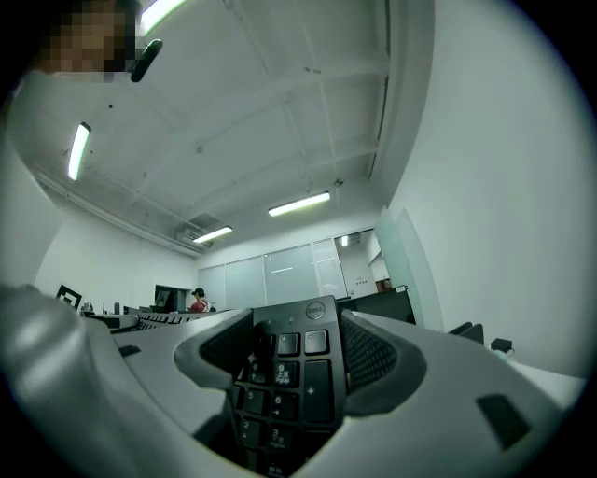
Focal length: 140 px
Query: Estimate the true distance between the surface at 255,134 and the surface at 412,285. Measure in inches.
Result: 128.1 inches
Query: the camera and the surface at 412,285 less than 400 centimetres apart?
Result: yes
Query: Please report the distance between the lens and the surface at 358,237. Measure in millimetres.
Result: 2974 millimetres
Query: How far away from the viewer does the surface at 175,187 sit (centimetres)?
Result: 225.1 centimetres
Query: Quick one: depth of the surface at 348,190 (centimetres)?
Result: 314.3 centimetres
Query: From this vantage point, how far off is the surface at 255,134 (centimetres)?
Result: 184.1 centimetres
